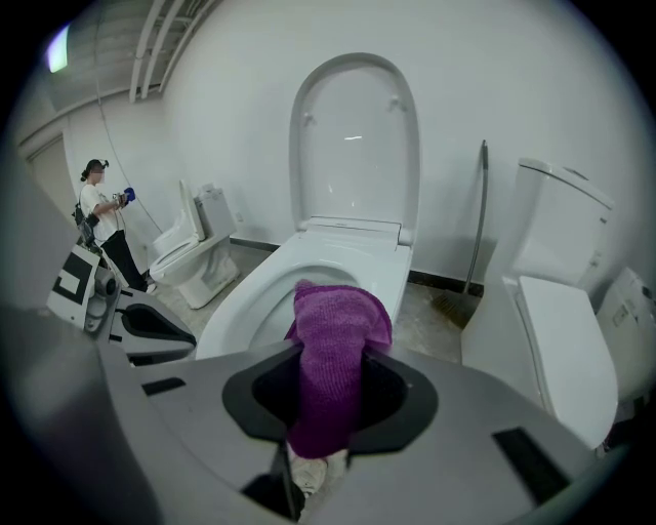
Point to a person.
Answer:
(103, 219)

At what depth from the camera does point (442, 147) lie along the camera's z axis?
47.1 centimetres

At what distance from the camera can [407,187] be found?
1.203 ft

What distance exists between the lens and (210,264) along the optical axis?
1.036 metres

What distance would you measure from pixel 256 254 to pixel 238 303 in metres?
1.300

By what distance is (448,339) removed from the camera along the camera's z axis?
1.922ft

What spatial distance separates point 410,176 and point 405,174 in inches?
0.58

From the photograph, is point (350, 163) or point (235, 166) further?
point (235, 166)

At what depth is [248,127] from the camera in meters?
0.804

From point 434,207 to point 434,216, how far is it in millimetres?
46

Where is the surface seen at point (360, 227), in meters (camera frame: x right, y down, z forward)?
(0.085, -0.106, 0.443)

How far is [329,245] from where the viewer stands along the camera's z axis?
0.464 m

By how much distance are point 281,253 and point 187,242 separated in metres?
1.028

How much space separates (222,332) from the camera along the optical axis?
257 millimetres

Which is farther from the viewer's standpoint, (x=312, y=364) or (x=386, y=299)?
(x=386, y=299)

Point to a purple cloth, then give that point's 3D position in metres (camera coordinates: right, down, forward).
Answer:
[334,339], at (0.002, 0.039, 0.075)

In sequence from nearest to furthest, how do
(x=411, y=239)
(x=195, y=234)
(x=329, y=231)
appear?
1. (x=411, y=239)
2. (x=329, y=231)
3. (x=195, y=234)

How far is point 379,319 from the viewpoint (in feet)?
0.322

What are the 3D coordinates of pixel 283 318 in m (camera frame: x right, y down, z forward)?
(-0.149, 0.171, 0.458)
